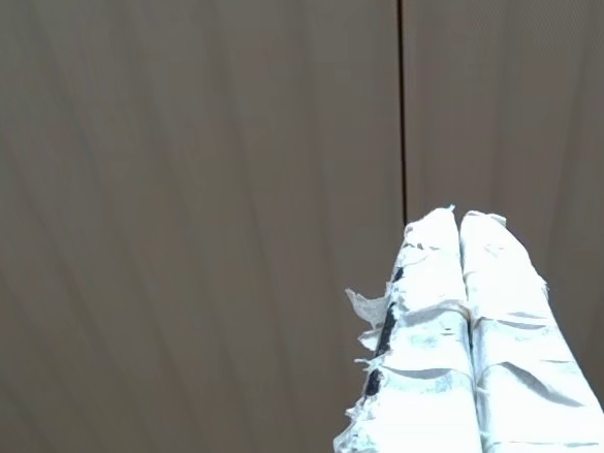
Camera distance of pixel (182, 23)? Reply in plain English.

From the lens, pixel (182, 23) is about 0.37 m away.

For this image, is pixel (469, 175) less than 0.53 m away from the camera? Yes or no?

yes

